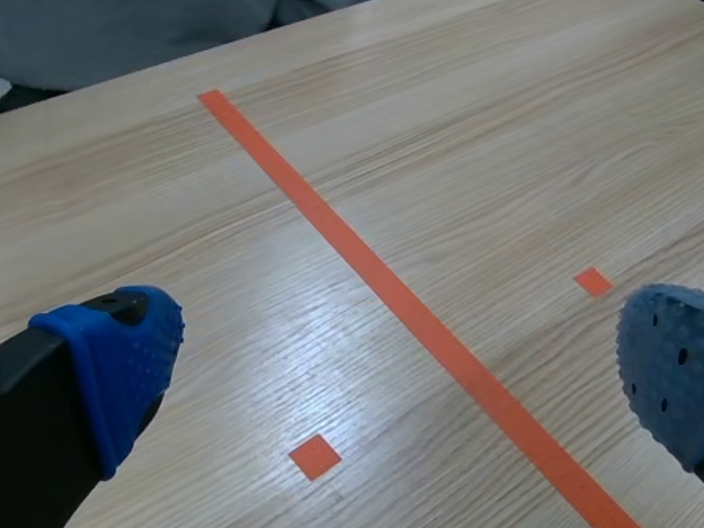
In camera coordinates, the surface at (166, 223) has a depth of 42.8 cm.
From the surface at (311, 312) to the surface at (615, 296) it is 19.6 cm.
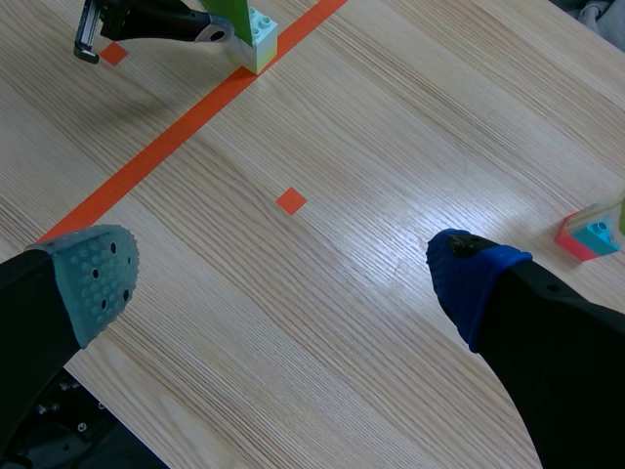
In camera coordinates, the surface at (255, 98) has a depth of 36.0 cm.
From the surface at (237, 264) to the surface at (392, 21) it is 30.6 cm.
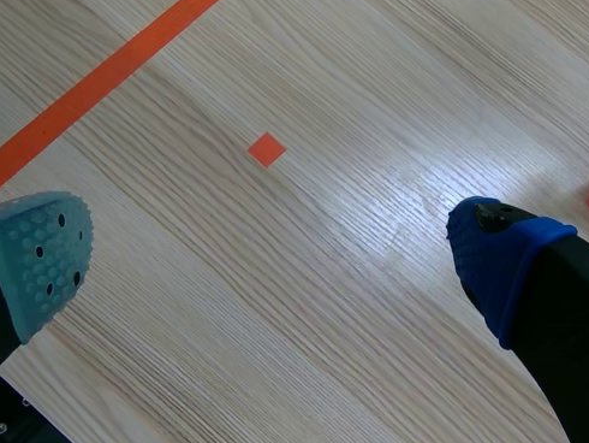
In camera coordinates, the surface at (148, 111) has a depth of 32.6 cm.
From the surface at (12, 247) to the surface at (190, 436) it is 23.7 cm.
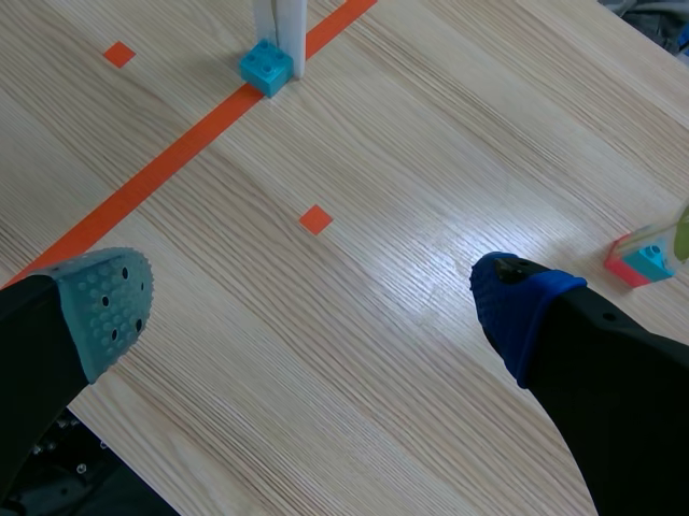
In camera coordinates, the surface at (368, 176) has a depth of 35.3 cm.
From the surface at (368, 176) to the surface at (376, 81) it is 9.6 cm.
